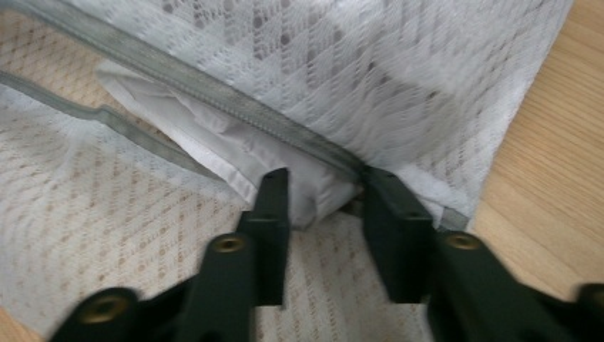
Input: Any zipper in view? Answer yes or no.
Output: yes
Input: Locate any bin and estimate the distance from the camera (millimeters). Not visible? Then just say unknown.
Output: unknown
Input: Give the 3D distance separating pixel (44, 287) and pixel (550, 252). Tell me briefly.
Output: The straight-line distance between pixel (44, 287) and pixel (550, 252) is 193mm.
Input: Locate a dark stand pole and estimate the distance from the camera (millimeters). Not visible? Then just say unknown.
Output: unknown
